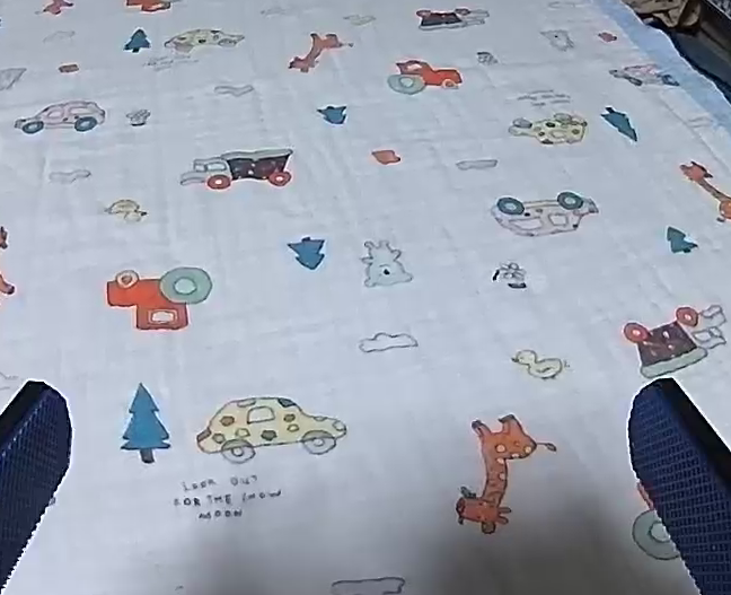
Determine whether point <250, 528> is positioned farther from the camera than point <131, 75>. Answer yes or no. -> no
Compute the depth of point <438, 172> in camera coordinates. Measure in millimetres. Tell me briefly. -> The estimated depth of point <438, 172> from the camera is 348 millimetres.
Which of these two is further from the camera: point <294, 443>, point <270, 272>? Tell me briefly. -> Comparing how far point <294, 443> and point <270, 272> are from the camera, the farther is point <270, 272>.
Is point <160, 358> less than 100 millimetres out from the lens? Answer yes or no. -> no
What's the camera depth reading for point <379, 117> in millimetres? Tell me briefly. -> The z-distance from the camera to point <379, 117> is 376 millimetres.
